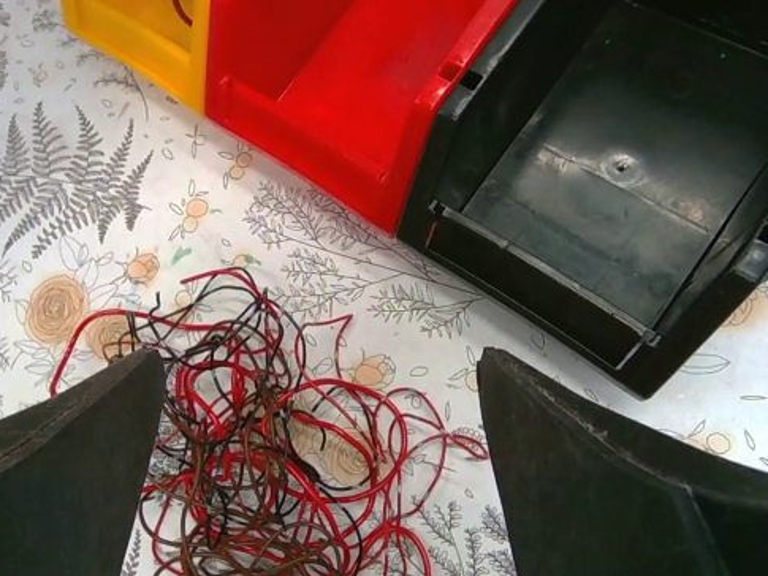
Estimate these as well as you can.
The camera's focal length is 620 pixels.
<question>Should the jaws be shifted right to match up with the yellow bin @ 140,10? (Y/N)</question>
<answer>N.</answer>
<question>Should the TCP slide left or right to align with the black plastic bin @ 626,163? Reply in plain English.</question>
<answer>Relative to the end effector, the black plastic bin @ 626,163 falls on the right.</answer>
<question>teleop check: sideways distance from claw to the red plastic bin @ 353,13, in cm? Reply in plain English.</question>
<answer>The sideways correction needed to align the end effector with the red plastic bin @ 353,13 is 1.6 centimeters to the right.</answer>
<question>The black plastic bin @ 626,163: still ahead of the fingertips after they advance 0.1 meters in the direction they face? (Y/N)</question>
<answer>Y.</answer>
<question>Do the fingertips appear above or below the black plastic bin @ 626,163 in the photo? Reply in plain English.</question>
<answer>In the photo, the fingertips are below the black plastic bin @ 626,163.</answer>
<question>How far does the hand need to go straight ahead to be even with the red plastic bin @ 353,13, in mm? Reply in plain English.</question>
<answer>In the pointing direction, the distance still to close between the jaws and the red plastic bin @ 353,13 is 251 millimeters.</answer>
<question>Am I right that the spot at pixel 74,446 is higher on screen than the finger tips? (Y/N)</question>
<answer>N.</answer>
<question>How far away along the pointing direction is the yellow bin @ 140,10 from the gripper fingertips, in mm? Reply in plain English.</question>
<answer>The forward distance from the fingertips along the gripper's axis to the yellow bin @ 140,10 is 270 millimeters.</answer>
